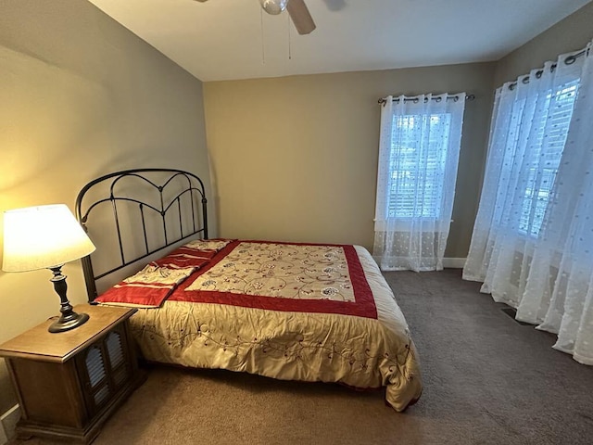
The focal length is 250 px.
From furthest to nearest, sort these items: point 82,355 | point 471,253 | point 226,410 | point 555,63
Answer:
point 471,253, point 555,63, point 226,410, point 82,355

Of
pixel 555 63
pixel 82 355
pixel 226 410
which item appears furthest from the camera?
pixel 555 63

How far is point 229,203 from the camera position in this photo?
3.61 meters

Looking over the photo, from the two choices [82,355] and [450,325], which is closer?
[82,355]

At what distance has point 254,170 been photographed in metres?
3.47

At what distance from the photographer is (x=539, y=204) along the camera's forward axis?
2248 millimetres

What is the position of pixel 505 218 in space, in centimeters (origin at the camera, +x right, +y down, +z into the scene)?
(210, -4, 256)

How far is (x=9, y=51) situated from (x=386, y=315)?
98.9 inches

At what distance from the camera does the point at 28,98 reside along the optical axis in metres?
1.42

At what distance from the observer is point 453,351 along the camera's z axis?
195cm

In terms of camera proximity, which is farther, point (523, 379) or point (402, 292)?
point (402, 292)

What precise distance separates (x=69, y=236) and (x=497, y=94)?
3932mm

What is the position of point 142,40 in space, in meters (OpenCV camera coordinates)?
(-1.36, -1.60, 2.25)

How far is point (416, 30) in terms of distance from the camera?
7.22 feet

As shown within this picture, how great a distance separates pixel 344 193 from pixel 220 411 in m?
2.66

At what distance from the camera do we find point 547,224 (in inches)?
82.2

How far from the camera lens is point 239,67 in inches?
114

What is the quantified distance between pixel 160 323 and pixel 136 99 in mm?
1859

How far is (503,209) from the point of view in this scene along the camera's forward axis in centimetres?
260

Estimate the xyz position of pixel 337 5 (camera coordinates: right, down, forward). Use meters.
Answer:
(0.30, -1.58, 1.85)

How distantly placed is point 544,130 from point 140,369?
370cm

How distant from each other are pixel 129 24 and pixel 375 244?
3.34 m

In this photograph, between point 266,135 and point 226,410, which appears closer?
point 226,410
